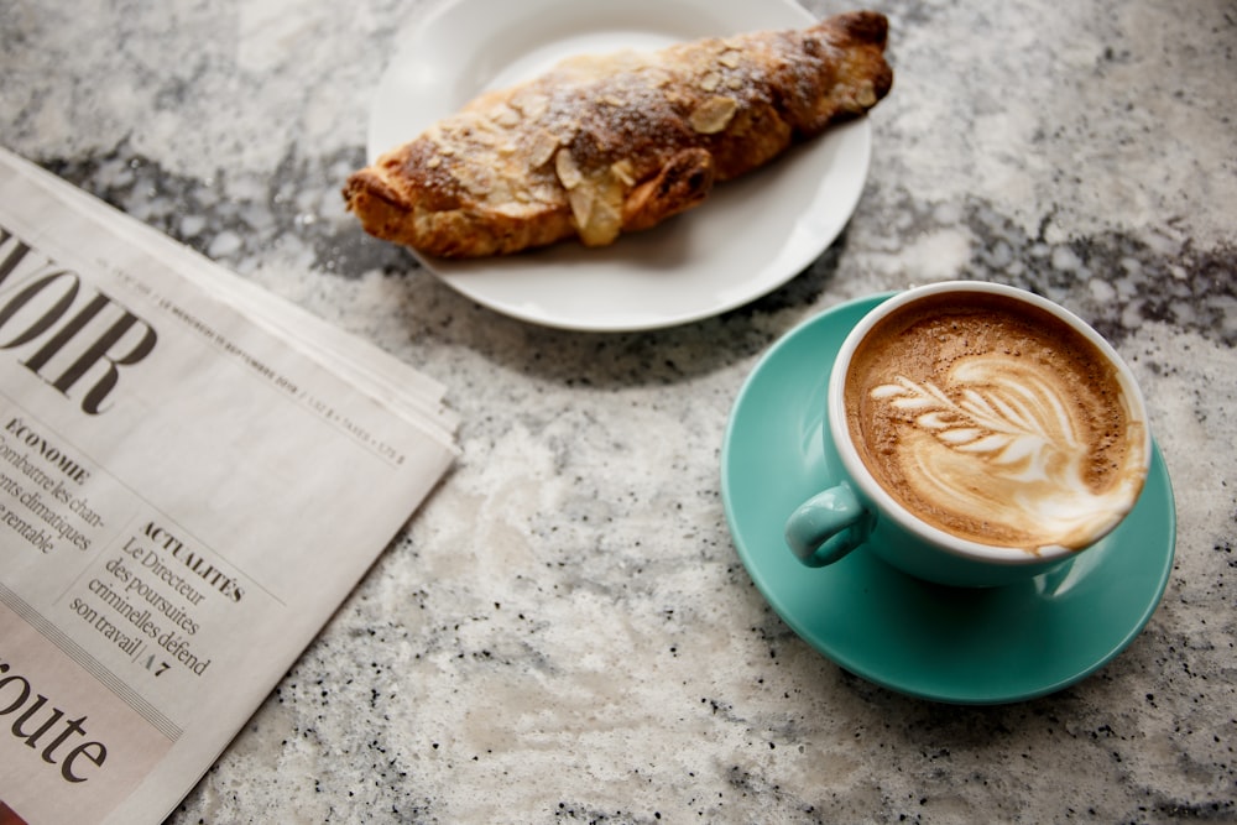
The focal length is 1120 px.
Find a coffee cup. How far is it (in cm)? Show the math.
Pixel: (974, 439)
Edges: (791, 513), (1139, 392)
Apparent size = √((1139 − 791)² + (513 − 392)²) = 368 px
Physical size ≈ 10.5 cm
Distance = focal length × physical size / apparent size = 1120 × 10.5 / 368 = 32.0 cm
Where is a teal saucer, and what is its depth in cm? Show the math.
Pixel: (911, 607)
Edges: (725, 452), (1111, 659)
Apparent size = √((1111 − 725)² + (659 − 452)²) = 438 px
Physical size ≈ 13.3 cm
Distance = focal length × physical size / apparent size = 1120 × 13.3 / 438 = 34.0 cm
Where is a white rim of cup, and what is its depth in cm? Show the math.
Pixel: (891, 501)
Edges: (834, 439), (1141, 397)
Apparent size = √((1141 − 834)² + (439 − 397)²) = 310 px
Physical size ≈ 8.5 cm
Distance = focal length × physical size / apparent size = 1120 × 8.5 / 310 = 30.7 cm
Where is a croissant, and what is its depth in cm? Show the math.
Pixel: (617, 137)
Edges: (361, 219), (885, 59)
Apparent size = √((885 − 361)² + (219 − 59)²) = 548 px
Physical size ≈ 20.0 cm
Distance = focal length × physical size / apparent size = 1120 × 20.0 / 548 = 40.9 cm
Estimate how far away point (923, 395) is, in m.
0.327
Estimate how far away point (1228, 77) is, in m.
0.461
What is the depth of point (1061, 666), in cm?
32.9
